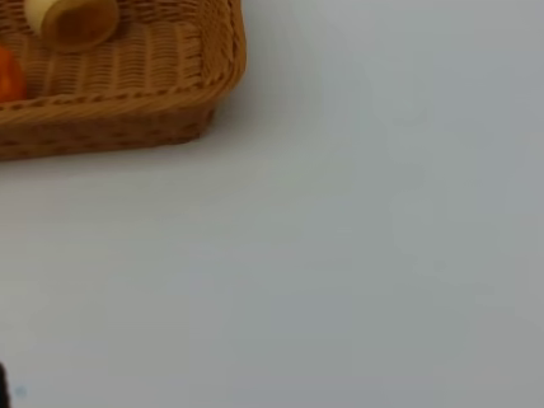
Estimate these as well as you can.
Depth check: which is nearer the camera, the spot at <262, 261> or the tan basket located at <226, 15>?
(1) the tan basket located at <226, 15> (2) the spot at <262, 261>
(2) the spot at <262, 261>

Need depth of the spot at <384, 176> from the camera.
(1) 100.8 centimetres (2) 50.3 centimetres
(2) 50.3 centimetres

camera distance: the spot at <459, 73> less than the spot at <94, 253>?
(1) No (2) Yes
(1) No

